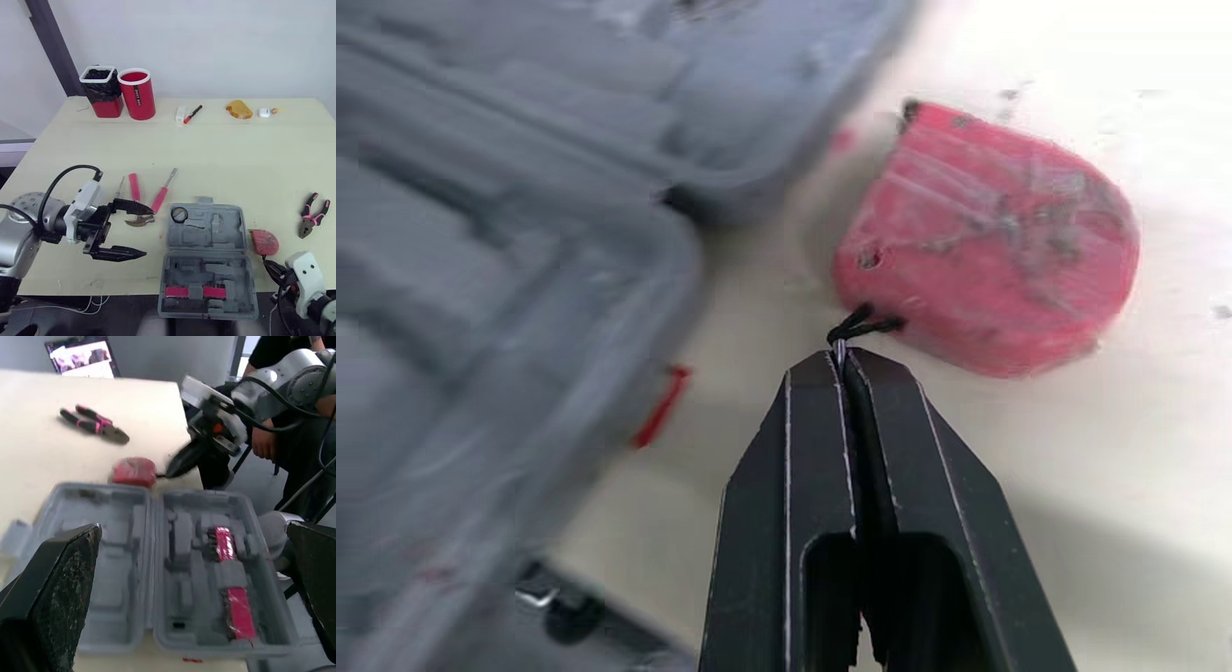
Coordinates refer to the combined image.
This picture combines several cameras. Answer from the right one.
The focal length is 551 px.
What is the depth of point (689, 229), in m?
0.114
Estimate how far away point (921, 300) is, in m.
0.100
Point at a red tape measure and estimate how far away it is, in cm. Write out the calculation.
Pixel: (987, 258)
Endpoints: (868, 191), (1120, 310)
Apparent size = √((1120 − 868)² + (310 − 191)²) = 279 px
Real size ≈ 5.2 cm
Distance = focal length × real size / apparent size = 551 × 5.2 / 279 = 10.3 cm
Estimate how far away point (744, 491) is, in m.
0.062
